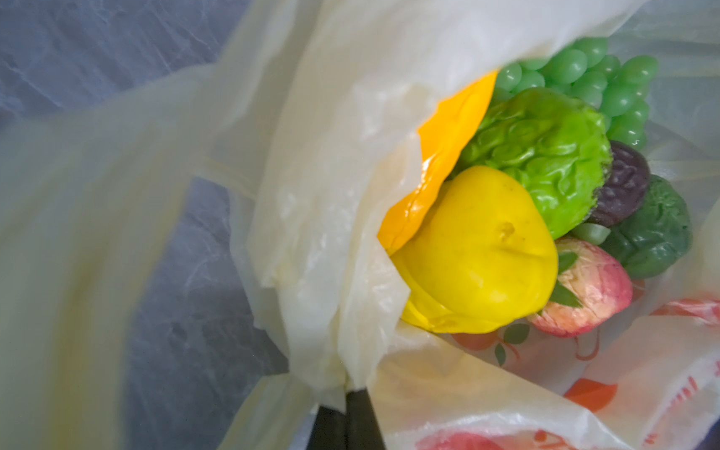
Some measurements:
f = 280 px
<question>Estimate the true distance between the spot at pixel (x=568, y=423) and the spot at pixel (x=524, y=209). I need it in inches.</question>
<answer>3.0 inches.</answer>
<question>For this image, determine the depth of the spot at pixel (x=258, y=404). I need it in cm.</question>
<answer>11.2 centimeters.</answer>
